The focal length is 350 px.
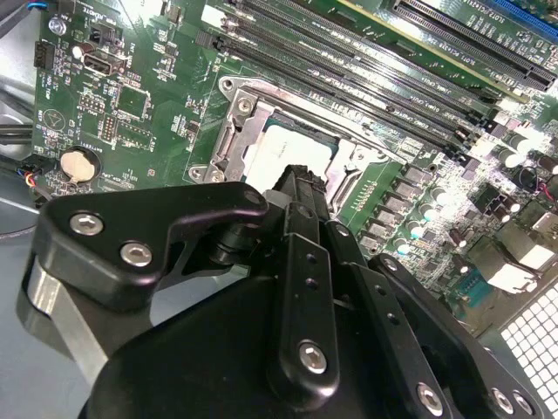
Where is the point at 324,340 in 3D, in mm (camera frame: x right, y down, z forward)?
(9, 26, 67)

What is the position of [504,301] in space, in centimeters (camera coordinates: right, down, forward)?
(14.6, 6.0, 22.0)

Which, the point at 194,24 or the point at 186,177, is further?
the point at 186,177

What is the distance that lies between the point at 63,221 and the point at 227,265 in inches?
2.02

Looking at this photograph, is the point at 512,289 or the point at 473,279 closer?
the point at 512,289

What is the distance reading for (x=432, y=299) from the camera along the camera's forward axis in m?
0.107

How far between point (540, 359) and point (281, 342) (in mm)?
200

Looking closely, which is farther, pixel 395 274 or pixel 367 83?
pixel 367 83

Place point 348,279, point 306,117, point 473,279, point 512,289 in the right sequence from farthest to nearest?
point 473,279
point 512,289
point 306,117
point 348,279

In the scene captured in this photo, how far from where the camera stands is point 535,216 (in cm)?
20.3

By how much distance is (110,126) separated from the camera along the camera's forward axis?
196mm

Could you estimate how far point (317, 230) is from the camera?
0.378 ft

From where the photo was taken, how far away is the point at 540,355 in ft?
0.621

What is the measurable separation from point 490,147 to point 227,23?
144 millimetres

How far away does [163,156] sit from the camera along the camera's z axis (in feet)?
0.670

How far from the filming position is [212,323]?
0.069m

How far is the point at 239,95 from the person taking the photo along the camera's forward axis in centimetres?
18.0

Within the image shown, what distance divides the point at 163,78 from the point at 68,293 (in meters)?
0.145

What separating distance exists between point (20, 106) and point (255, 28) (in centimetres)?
15.1

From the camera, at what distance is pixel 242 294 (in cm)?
8.0

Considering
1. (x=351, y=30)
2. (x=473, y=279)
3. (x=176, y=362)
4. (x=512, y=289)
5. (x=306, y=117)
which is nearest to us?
(x=176, y=362)

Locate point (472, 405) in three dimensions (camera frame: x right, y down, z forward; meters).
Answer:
(0.045, 0.045, 0.079)

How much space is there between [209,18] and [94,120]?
0.092 m
